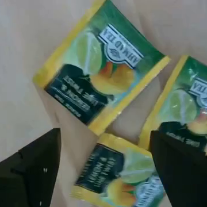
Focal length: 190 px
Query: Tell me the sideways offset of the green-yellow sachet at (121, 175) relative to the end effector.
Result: Roughly 0.6 inches to the right for the green-yellow sachet at (121, 175).
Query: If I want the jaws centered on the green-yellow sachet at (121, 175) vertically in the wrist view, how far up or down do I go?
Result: Approximately 2.0 inches down.
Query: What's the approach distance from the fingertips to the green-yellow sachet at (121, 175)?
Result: Estimated 1.1 inches.
